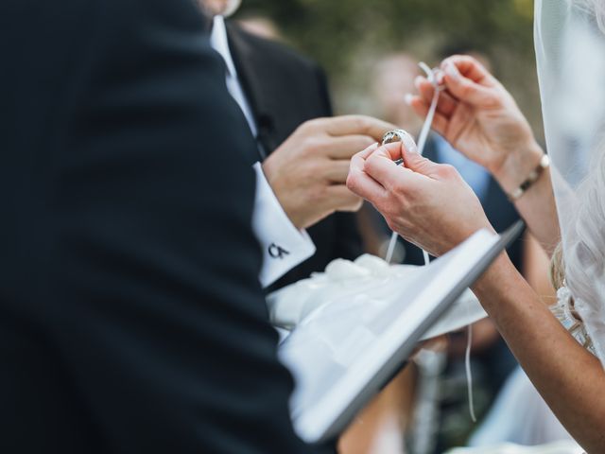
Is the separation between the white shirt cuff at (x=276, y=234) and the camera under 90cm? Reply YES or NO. NO.
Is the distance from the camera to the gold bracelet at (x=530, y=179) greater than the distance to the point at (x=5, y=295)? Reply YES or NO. YES.
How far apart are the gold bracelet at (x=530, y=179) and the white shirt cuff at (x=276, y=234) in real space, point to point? 26.3cm.
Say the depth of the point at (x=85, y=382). 73.6cm.
